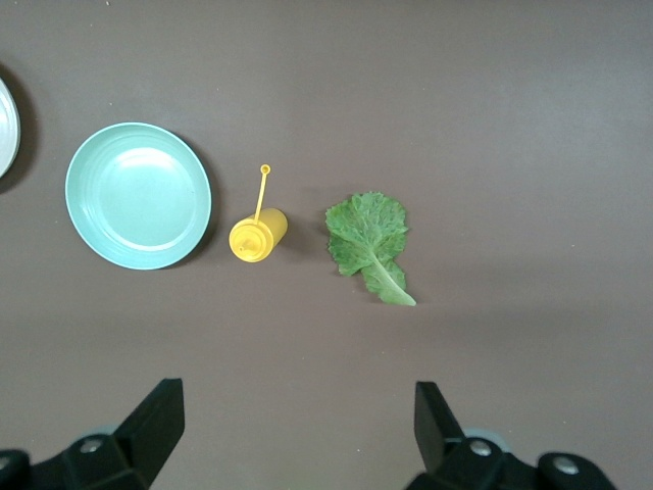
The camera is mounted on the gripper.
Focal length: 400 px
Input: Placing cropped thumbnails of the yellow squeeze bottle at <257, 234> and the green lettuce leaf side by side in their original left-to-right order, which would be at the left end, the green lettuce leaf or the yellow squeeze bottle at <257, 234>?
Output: the yellow squeeze bottle
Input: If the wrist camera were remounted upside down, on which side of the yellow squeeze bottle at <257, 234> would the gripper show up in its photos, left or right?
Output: left
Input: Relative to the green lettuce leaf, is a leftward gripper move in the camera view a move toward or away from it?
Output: away from
